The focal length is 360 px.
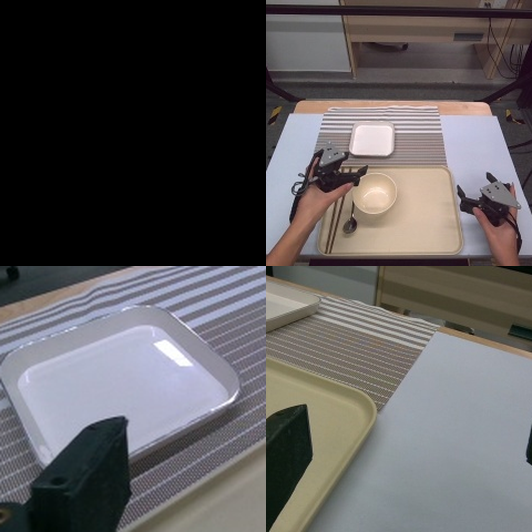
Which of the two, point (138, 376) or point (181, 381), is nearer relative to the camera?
point (181, 381)

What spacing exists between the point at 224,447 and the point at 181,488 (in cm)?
4.4

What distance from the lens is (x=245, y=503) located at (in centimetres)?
22.1

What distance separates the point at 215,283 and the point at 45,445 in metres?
0.259

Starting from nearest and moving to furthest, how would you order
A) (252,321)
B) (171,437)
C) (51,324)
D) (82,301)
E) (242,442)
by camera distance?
(242,442), (171,437), (252,321), (51,324), (82,301)

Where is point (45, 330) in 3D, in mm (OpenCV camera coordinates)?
(-105, -84, 484)

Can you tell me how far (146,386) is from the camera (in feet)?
1.144

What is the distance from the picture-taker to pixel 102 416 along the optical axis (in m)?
0.355

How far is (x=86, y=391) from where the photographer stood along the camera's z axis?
393 millimetres

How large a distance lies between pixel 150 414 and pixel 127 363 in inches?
3.53

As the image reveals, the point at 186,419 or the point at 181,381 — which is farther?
the point at 181,381

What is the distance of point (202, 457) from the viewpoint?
262mm

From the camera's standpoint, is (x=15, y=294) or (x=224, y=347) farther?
(x=15, y=294)

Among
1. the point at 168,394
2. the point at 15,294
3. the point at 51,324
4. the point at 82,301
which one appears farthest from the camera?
the point at 15,294

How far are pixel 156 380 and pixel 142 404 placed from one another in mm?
29

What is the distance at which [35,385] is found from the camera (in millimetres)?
441

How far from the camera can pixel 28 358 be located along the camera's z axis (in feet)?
1.414

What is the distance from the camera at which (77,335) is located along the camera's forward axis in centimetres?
43.9

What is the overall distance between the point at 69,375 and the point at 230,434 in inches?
8.73

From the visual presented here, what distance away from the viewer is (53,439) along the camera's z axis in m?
0.369

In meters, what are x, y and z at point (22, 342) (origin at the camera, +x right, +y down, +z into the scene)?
(-0.130, -0.068, 0.475)

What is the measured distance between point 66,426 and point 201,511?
184 millimetres

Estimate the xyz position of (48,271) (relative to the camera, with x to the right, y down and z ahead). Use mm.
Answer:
(-314, -492, 1507)
